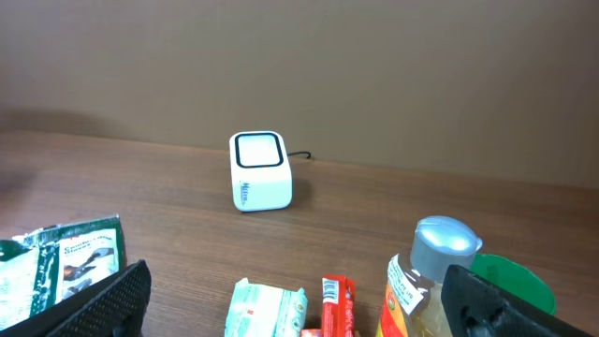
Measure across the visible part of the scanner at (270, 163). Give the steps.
Real size ≈ 13.4 cm
Endpoints: (268, 131), (274, 209)
Apparent size = √((274 - 268)² + (209 - 131)²) = 78 px
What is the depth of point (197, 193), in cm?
51.0
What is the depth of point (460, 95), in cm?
53.4
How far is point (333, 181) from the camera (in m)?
0.558
